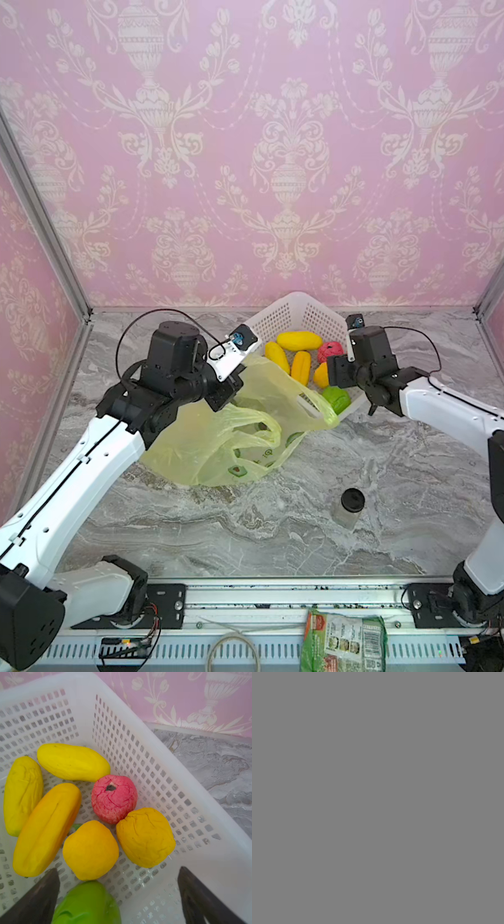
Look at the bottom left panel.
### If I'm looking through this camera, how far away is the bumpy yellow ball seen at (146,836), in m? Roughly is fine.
0.16 meters.

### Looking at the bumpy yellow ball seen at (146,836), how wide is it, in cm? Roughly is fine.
6 centimeters.

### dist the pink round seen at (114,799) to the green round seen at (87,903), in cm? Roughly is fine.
11 centimeters.

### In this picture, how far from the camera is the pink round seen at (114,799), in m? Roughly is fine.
0.18 meters.

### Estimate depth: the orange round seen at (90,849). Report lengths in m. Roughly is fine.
0.16 meters.

